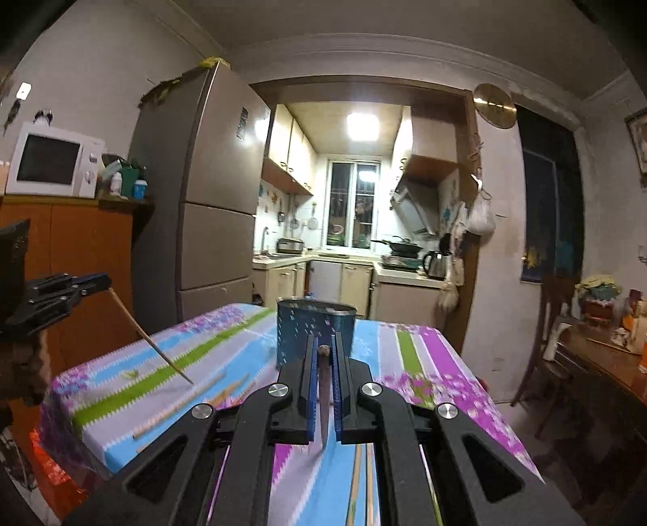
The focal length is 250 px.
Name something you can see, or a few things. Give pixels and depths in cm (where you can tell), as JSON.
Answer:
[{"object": "tall fridge", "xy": [210, 194], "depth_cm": 95.7}, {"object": "orange cabinet", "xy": [73, 243]}, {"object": "microwave", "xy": [53, 162]}, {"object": "flower-patterned tablecloth", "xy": [425, 364], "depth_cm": 51.7}, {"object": "chair", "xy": [546, 344]}, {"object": "blue perforated utensil holder", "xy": [316, 328]}]

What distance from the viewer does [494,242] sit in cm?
122.7

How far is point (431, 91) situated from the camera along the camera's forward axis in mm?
1198

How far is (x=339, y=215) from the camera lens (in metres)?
3.66

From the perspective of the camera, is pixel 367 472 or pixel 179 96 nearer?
pixel 367 472

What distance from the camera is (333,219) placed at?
12.074 feet

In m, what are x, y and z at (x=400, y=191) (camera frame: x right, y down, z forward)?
(0.825, -0.883, 2.443)

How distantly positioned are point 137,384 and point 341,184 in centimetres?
367.1

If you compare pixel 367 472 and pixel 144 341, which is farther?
pixel 144 341

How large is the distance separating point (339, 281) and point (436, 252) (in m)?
1.60

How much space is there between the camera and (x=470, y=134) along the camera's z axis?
117.6 cm

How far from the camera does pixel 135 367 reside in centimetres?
36.2

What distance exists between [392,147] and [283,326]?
319.8 centimetres

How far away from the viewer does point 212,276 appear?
104.6 cm

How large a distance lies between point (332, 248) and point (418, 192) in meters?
1.79

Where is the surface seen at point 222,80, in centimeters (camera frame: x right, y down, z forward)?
(-45.4, -88.9, 80.7)

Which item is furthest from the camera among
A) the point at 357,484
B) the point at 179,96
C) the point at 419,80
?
the point at 419,80

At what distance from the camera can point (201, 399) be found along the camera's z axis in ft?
1.08
